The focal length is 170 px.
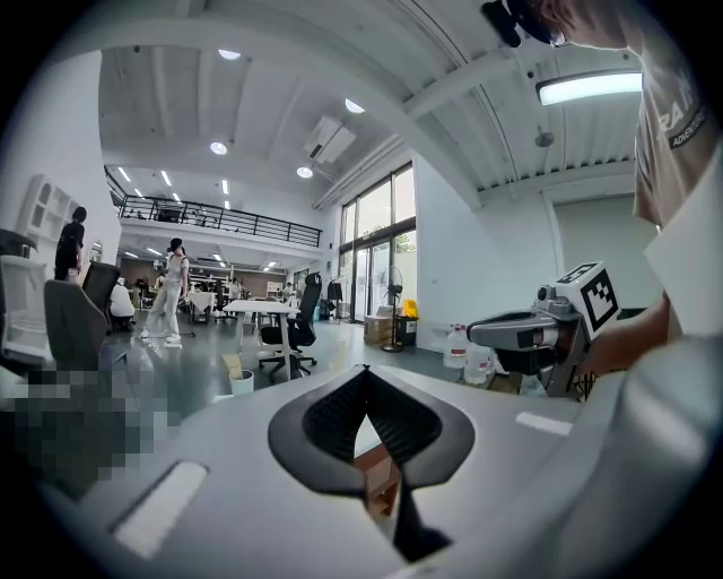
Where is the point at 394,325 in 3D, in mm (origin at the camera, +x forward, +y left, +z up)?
(3092, -577, -716)

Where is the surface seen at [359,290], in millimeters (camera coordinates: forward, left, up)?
(4907, 111, -102)

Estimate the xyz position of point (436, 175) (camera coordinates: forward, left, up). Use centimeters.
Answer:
(294.1, -146.9, 223.4)

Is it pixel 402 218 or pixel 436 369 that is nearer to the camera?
pixel 436 369

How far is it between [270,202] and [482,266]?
657.3 cm

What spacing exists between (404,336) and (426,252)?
1.598 meters

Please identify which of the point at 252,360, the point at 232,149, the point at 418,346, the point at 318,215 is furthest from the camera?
the point at 318,215

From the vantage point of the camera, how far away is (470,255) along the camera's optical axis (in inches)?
97.55

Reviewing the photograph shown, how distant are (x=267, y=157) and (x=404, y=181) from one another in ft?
14.984

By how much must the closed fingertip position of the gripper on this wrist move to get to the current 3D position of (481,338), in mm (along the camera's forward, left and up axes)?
(73, -139, -12)

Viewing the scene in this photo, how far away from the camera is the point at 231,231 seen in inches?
172.04

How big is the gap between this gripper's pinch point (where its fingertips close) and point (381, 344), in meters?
3.084

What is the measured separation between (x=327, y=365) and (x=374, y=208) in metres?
4.336

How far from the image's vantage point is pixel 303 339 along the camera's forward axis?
5.511 feet

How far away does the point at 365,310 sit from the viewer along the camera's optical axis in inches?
182.49

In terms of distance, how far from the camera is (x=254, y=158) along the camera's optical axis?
4414 millimetres

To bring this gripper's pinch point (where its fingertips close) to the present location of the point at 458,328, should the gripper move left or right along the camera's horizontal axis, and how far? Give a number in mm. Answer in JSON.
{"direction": "right", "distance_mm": 1213}

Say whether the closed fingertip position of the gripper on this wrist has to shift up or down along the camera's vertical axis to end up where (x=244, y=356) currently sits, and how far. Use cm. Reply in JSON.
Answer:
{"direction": "down", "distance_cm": 82.6}

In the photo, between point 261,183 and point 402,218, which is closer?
point 402,218

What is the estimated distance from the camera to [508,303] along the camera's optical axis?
200.8cm

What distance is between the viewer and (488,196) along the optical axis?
2.192m

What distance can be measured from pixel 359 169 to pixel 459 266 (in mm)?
3845

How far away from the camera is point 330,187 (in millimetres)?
5894

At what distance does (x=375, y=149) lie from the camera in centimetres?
367.4

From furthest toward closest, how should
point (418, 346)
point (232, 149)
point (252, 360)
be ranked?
1. point (232, 149)
2. point (418, 346)
3. point (252, 360)

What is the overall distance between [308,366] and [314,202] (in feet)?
20.259
